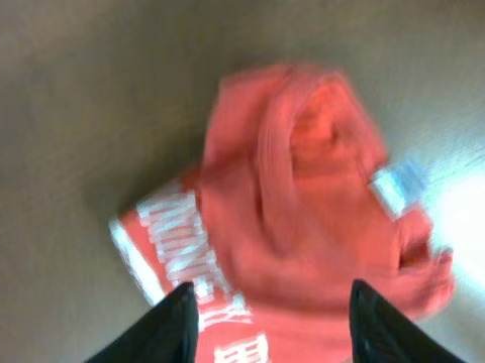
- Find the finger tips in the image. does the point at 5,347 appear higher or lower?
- Lower
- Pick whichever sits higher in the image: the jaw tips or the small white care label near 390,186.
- The small white care label near 390,186
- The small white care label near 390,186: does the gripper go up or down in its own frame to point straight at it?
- Down
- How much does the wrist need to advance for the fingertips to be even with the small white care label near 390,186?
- ~155 millimetres
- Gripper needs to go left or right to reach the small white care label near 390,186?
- Right
